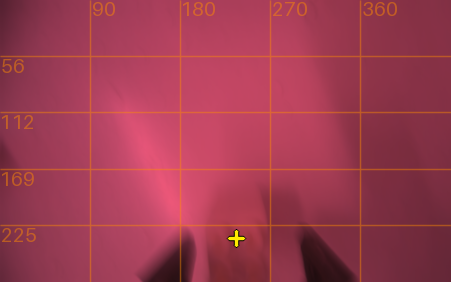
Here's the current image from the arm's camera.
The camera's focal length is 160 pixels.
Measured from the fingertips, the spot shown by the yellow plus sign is 1.7 cm away.
